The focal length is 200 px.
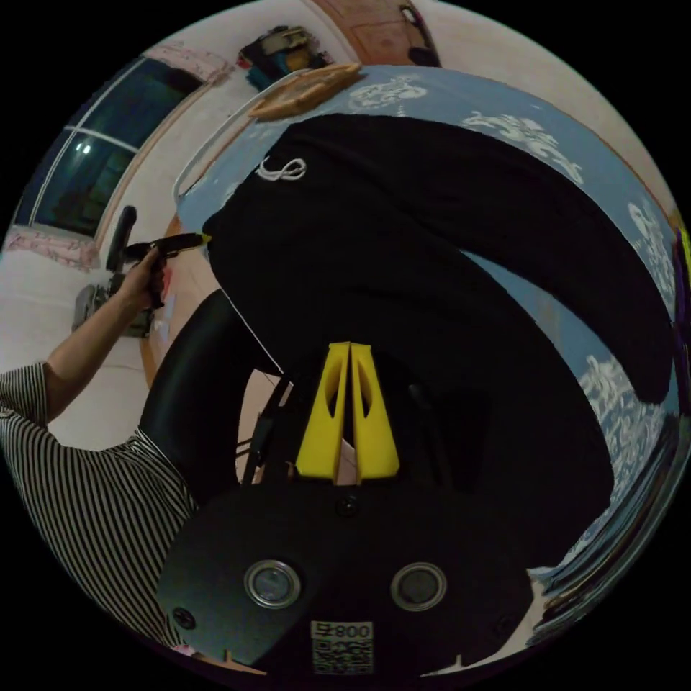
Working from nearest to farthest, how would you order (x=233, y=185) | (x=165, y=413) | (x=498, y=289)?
(x=498, y=289) < (x=165, y=413) < (x=233, y=185)

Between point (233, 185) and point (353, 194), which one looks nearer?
point (353, 194)

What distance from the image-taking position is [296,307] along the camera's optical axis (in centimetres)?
29.6

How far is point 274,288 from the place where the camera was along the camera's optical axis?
313 mm

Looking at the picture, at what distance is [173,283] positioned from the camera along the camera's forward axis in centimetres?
179.4

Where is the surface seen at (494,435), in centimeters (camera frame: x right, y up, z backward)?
(17.8, -10.0, -19.0)

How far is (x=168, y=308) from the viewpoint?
5.920 ft

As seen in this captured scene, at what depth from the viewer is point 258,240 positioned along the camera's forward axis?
32.9 centimetres

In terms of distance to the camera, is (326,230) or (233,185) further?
(233,185)

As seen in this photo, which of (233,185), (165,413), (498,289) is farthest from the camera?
(233,185)

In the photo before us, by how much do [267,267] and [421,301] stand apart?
0.257 metres

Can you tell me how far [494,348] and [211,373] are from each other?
454 millimetres

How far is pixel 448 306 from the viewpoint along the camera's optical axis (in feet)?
0.727

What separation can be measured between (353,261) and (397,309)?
93 millimetres

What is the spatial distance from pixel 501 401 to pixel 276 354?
0.314 m

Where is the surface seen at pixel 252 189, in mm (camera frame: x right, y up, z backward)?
(-214, 376, -354)

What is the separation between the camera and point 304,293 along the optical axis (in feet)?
0.962

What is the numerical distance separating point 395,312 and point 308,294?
130mm

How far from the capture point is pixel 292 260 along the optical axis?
11.92 inches

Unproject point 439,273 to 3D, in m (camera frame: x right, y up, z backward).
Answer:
(0.119, 0.097, -0.227)

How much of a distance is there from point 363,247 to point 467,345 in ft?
0.624

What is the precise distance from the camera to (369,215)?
26.6 cm

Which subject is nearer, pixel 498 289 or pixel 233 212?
pixel 498 289
